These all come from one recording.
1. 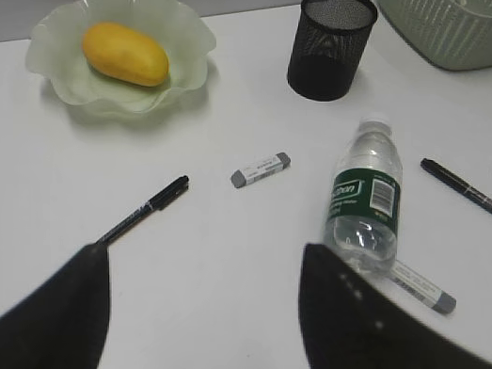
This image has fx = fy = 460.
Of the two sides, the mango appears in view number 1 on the left.
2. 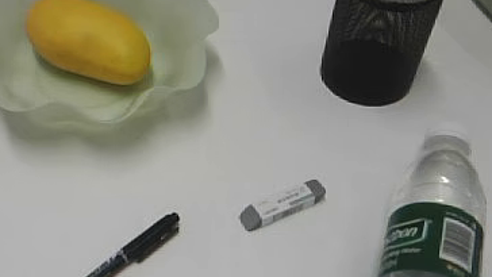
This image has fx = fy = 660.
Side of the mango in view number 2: left.
